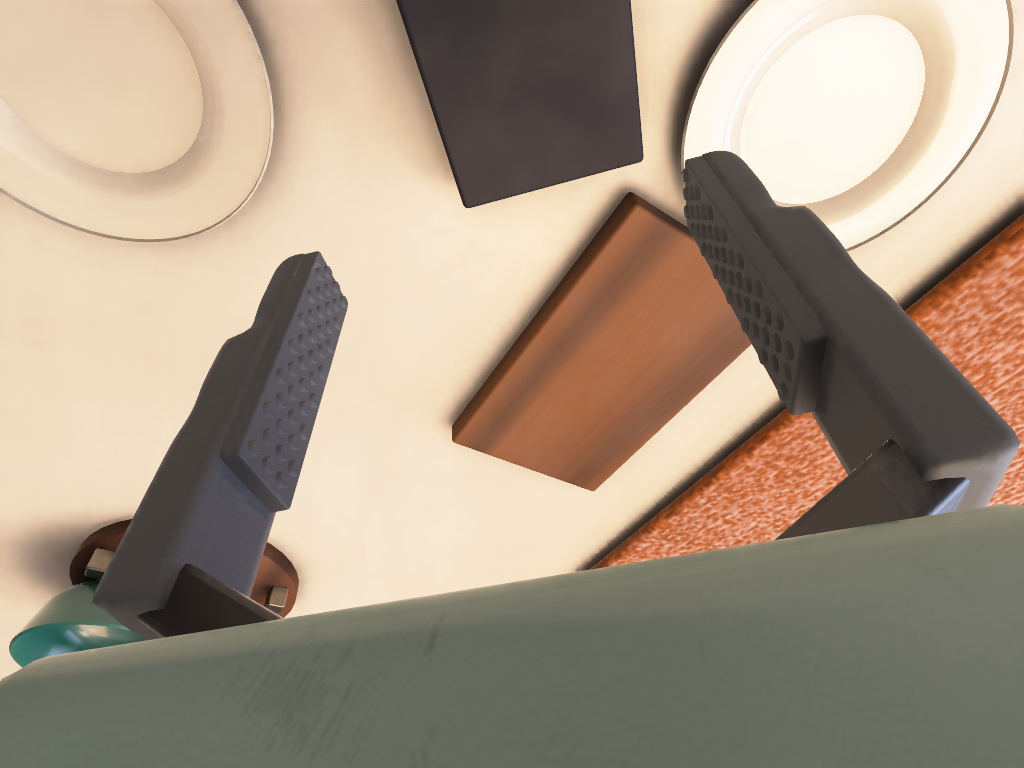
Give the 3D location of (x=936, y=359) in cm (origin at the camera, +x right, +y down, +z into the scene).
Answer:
(5.0, -0.3, 6.8)

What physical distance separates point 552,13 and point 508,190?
0.059 meters

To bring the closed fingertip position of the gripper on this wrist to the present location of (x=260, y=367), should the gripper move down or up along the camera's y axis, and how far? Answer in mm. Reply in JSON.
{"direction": "down", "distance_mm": 30}

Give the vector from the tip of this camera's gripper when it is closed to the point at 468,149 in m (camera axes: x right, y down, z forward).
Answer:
(-0.013, -0.050, 0.076)

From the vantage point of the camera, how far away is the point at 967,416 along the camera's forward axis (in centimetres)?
6.1

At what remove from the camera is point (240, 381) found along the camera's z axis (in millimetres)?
98

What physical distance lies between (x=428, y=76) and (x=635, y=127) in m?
0.074

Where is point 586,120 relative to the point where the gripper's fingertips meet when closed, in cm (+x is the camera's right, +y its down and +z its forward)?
(2.8, -5.9, 7.2)

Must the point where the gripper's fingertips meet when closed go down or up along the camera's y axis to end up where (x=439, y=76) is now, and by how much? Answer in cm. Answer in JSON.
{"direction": "up", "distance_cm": 6.7}

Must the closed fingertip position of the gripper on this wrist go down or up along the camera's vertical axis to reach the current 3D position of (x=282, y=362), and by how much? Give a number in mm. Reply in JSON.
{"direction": "down", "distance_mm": 29}

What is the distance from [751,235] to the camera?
0.095 m

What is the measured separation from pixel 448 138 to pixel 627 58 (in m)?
0.065

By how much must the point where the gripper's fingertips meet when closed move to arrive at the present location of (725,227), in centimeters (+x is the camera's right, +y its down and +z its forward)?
(3.9, 0.6, -3.0)

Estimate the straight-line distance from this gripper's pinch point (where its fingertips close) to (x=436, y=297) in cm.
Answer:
14.6

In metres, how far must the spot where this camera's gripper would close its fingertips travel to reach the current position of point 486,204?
0.122

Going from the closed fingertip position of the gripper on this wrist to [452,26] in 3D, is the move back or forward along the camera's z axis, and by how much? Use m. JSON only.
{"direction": "forward", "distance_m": 0.049}

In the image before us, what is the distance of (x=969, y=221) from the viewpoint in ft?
0.876

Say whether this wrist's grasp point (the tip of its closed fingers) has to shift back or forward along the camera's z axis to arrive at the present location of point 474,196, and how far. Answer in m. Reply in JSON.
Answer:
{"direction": "forward", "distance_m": 0.088}

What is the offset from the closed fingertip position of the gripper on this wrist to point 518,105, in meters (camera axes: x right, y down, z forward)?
(0.004, -0.062, 0.067)

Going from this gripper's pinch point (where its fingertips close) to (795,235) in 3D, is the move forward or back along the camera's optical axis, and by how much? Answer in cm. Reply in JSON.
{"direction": "back", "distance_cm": 4.0}
